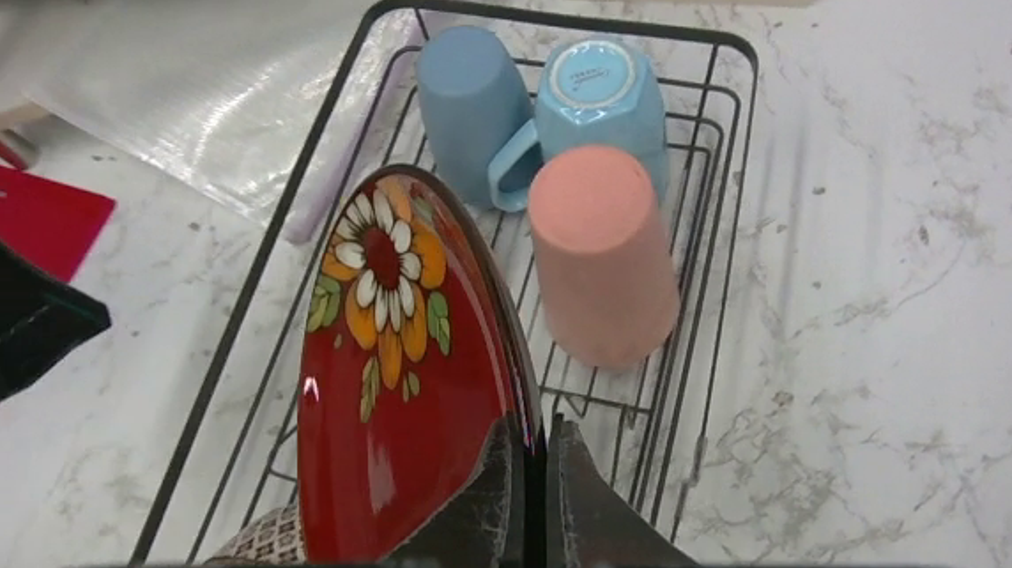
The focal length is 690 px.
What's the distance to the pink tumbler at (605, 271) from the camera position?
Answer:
approx. 0.331 m
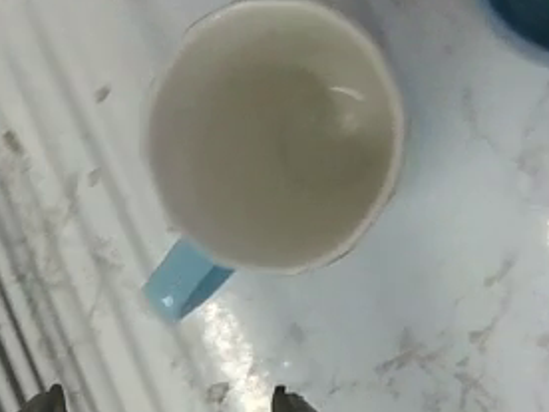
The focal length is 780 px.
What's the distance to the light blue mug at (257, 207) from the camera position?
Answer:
approx. 0.247 m
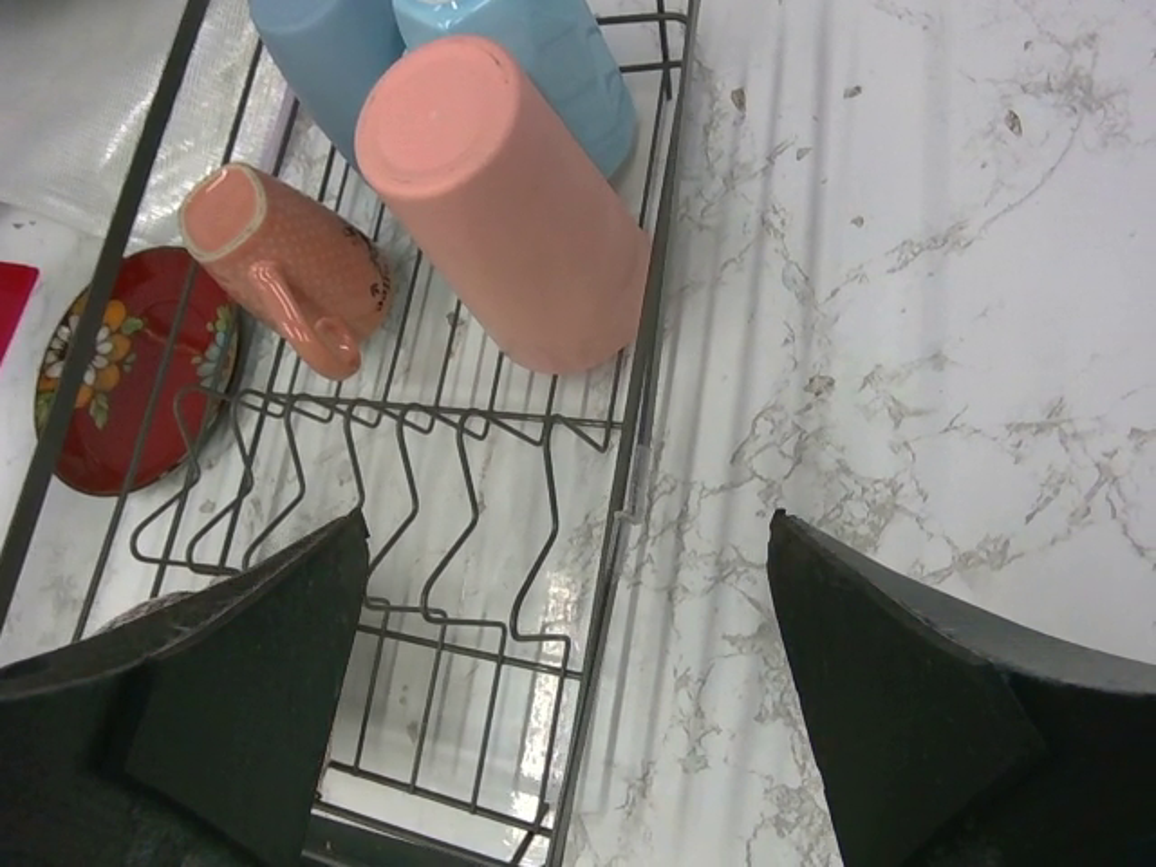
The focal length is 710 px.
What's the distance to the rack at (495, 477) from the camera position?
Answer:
approx. 0.353 m
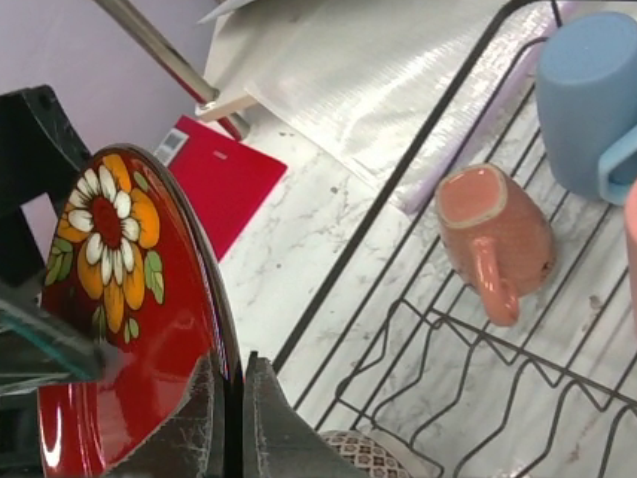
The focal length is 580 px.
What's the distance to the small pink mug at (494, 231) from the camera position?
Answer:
approx. 0.346 m
